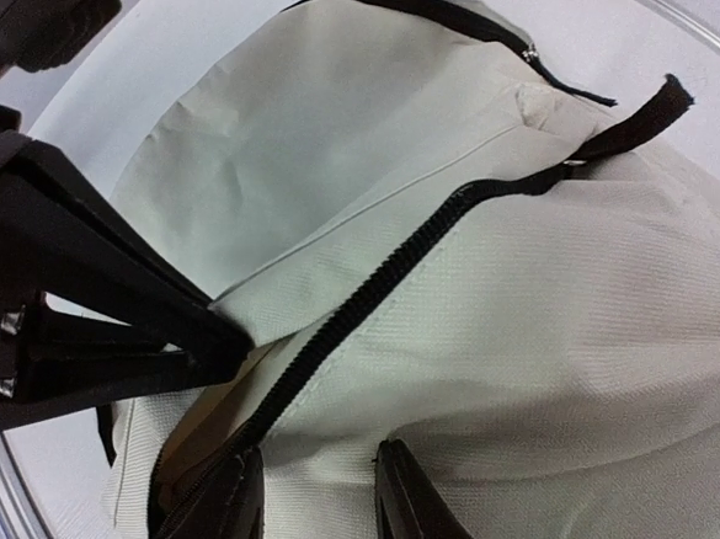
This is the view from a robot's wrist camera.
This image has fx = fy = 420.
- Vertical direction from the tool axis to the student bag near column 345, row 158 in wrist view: up
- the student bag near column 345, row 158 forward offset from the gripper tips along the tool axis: 5.8 inches
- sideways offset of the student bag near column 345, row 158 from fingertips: right: 0.4 inches
